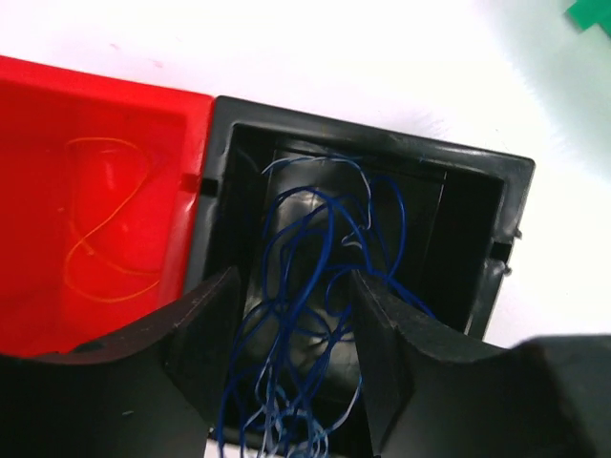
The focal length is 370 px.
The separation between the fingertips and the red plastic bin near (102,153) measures 161mm.
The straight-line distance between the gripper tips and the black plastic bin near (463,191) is 90mm.
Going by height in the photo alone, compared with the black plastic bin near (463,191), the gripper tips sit lower.
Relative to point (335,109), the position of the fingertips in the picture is lower.
